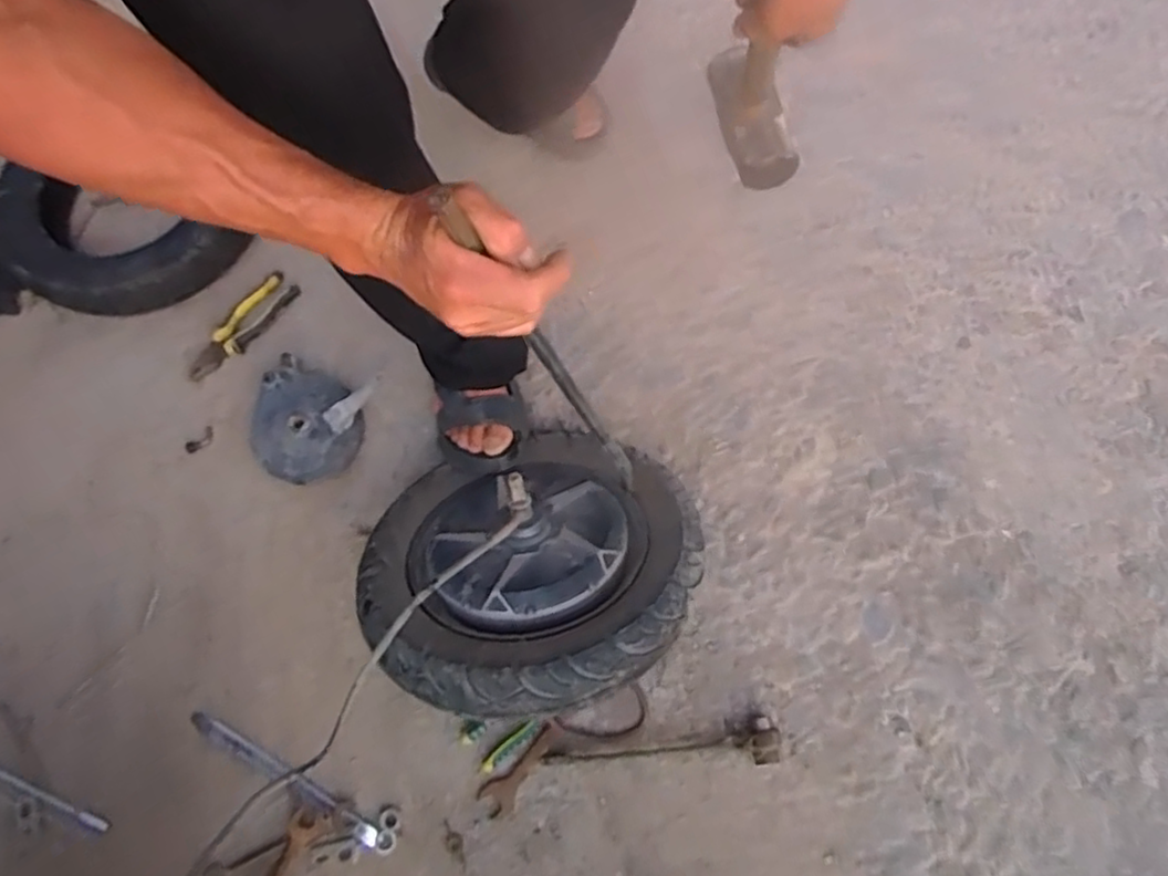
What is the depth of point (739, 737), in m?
0.879
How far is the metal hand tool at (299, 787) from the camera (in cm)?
90.0
